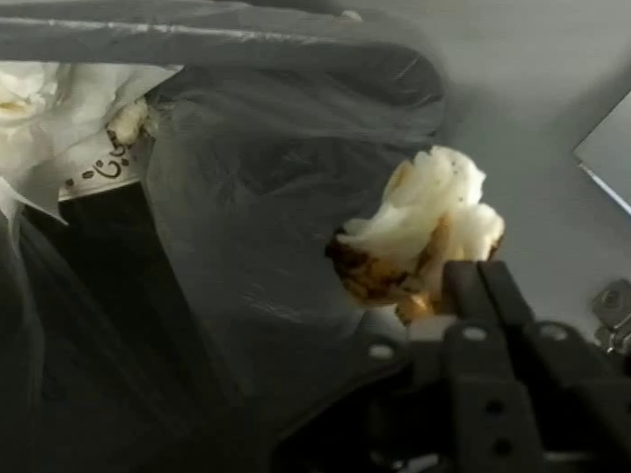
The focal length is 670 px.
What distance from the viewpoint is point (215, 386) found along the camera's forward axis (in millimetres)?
527

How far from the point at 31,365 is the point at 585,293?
385 millimetres

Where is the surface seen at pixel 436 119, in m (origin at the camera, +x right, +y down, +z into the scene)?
(0.063, -0.061, 0.345)

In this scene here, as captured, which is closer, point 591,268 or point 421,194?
point 421,194

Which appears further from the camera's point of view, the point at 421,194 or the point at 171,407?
the point at 171,407

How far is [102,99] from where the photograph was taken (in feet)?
1.48

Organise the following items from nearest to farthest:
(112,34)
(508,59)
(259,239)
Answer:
(112,34)
(508,59)
(259,239)

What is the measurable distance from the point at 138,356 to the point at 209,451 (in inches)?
17.74

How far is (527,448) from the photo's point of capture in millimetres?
86

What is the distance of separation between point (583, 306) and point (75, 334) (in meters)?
0.37

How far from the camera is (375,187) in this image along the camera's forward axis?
36.1 centimetres

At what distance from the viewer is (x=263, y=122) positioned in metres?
0.40

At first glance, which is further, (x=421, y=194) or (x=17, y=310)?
(x=17, y=310)

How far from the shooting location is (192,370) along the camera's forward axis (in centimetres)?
53.1

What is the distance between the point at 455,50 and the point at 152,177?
0.750ft

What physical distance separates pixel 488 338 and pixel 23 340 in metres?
0.45

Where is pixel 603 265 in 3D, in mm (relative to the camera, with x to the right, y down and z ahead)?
(127, 13, 288)

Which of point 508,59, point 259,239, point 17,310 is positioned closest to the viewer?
point 508,59

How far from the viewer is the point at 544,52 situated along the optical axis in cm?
32.4

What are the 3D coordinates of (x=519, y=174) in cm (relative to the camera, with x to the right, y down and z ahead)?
(10.1, -3.0, 32.3)

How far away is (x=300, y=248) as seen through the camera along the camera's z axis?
0.39 m

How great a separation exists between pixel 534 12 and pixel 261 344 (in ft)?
0.85

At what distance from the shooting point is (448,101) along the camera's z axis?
36.1 centimetres
